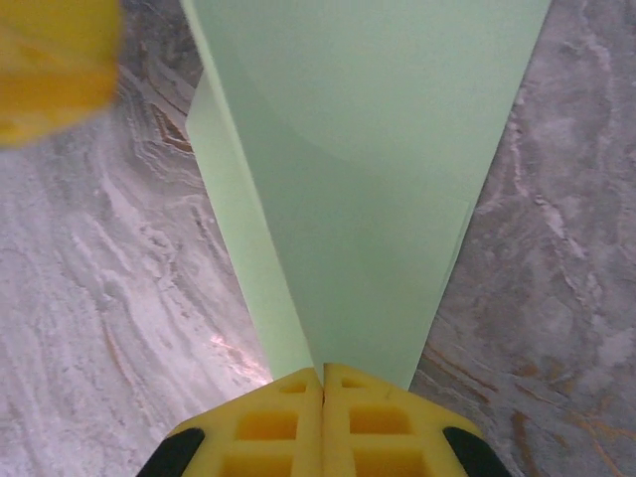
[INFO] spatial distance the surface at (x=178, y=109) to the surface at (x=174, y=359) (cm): 8.5
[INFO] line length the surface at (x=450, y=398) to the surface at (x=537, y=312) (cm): 3.1
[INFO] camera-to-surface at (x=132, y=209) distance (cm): 13.9
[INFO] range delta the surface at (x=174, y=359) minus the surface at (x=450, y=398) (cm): 2.9
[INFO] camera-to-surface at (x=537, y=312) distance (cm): 9.4
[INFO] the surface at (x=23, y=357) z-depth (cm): 15.3
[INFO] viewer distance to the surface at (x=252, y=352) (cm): 11.9
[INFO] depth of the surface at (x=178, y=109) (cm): 13.5
